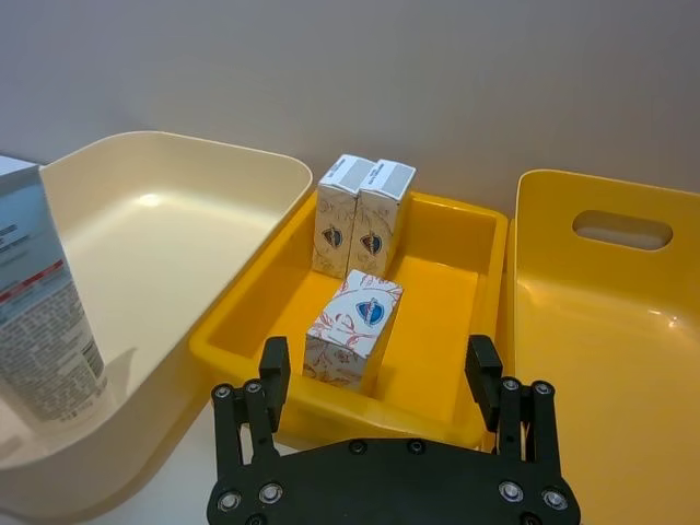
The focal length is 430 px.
Would you say the lone carton near (353, 330) sits under 50 centimetres away from the camera? True or false?
Answer: true
Which one is farther, camera-wise: the spot at (57, 305) or the spot at (218, 170)?
Answer: The spot at (218, 170).
Report the depth value at the spot at (606, 299).
Answer: Roughly 40.4 centimetres from the viewpoint.
Which one is farther, camera-wise: the spot at (74, 63) or the spot at (33, 167)?
Answer: The spot at (74, 63).
Between the spot at (561, 72) and the spot at (49, 370), which is nearer the lens?
Answer: The spot at (49, 370) is closer.
Kindly provide the distance between the spot at (33, 167) and the lone carton near (353, 330).
Answer: Around 18.3 centimetres.
